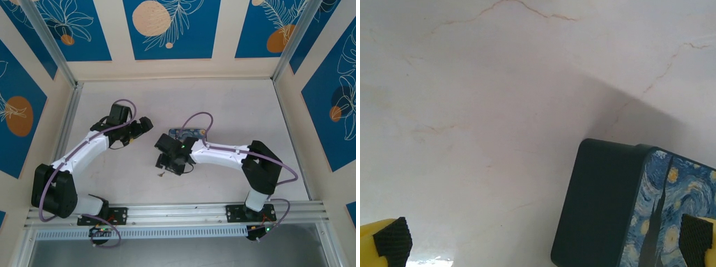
Looking at the image, is the tin located at <649, 235> situated on the gripper's left or right?
=> Right.
For the tin located at <649, 235>, give the up-or-down offset from the gripper's boresight in the wrist image.
=> Down 94 mm.
How far must the jaws travel forward to reach the level of the tin located at <649, 235>?
=> 83 mm.
